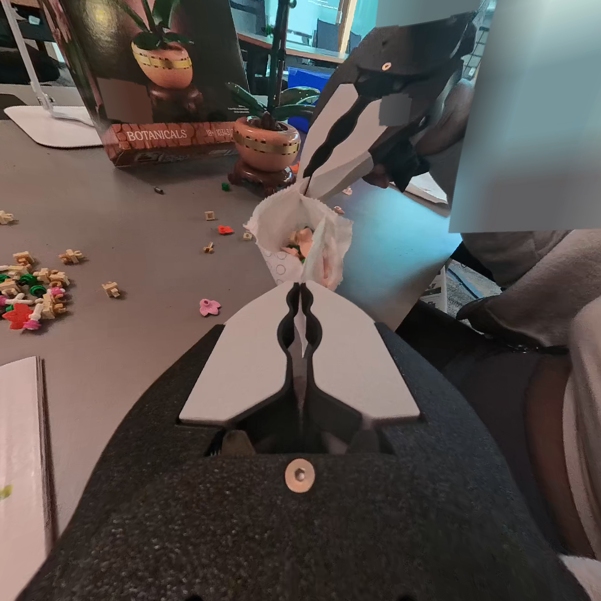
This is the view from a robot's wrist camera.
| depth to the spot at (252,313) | 4.0in. |
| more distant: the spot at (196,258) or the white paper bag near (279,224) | The spot at (196,258). |
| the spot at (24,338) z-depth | 5.9in. |
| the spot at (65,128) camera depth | 13.9in. |
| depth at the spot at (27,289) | 6.7in. |
